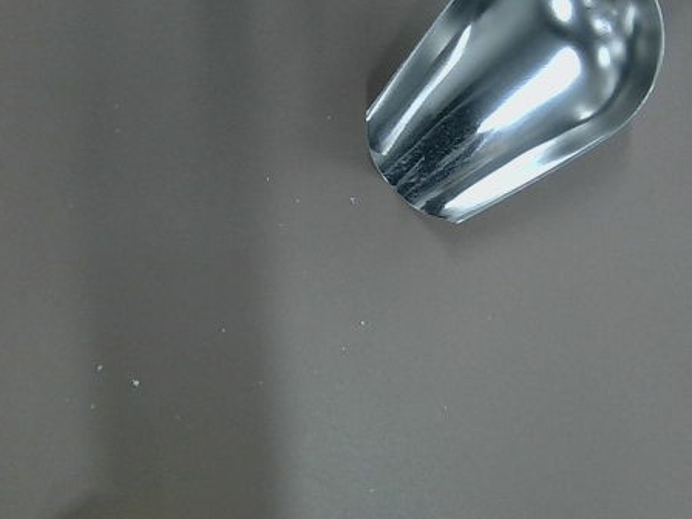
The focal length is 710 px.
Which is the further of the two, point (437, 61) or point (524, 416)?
point (524, 416)

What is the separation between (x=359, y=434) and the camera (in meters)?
0.374

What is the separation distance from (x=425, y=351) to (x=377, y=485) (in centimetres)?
7.4

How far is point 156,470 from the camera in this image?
0.379 metres

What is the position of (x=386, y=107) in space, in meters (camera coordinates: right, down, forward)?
(0.020, -0.073, 0.340)

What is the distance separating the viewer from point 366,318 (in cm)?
36.8

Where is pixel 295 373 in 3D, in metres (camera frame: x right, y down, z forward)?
(-0.025, 0.058, 0.372)

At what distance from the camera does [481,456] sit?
37.2cm

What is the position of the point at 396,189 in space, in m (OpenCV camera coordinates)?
(0.025, -0.035, 0.354)

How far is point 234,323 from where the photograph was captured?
0.371 m

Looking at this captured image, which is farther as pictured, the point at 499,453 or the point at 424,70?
the point at 499,453

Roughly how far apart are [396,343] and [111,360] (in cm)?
14.4

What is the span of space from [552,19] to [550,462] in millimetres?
224

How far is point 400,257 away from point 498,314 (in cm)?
5.8

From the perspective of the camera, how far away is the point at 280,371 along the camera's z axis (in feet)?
1.221

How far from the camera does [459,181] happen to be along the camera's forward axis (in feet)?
1.122

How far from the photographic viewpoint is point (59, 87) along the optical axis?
14.30 inches

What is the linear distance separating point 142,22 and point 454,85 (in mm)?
159

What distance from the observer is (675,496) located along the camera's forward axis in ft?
1.215

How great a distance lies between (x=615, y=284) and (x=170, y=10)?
265mm

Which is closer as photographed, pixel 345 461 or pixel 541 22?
pixel 541 22
